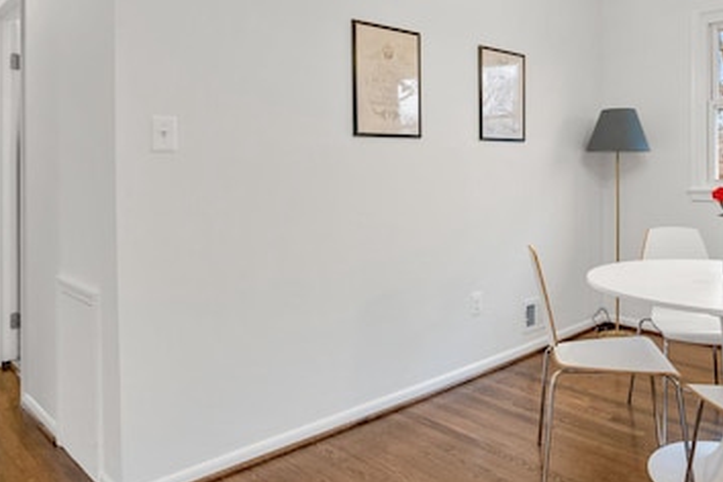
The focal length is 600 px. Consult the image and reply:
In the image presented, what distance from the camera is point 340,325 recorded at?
109 inches

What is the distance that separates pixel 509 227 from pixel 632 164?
4.25 feet

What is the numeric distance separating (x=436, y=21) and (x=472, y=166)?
31.7 inches

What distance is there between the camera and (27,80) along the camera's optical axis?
2.88 meters

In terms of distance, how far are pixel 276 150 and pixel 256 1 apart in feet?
1.95

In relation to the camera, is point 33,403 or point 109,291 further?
point 33,403

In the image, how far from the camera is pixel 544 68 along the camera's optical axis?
12.0ft

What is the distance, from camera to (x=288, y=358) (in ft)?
8.58

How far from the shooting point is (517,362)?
11.8 ft

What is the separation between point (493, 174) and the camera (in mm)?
3378

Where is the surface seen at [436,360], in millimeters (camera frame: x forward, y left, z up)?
(3190, -404, -610)

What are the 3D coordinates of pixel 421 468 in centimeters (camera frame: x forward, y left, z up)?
(242, -25, -87)

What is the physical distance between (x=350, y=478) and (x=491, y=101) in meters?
2.08

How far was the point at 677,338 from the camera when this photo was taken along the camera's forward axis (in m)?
2.42

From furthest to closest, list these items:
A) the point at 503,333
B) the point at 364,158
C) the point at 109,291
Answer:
the point at 503,333
the point at 364,158
the point at 109,291

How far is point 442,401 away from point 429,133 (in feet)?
4.42

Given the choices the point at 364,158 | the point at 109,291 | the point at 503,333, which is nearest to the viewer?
the point at 109,291

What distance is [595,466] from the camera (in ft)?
7.66

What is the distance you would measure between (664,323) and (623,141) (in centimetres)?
161

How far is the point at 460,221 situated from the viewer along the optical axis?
3.22 meters

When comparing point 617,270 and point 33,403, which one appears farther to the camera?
point 33,403

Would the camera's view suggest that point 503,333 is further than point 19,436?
Yes

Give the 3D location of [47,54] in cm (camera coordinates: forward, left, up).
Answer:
(263, 130, 80)
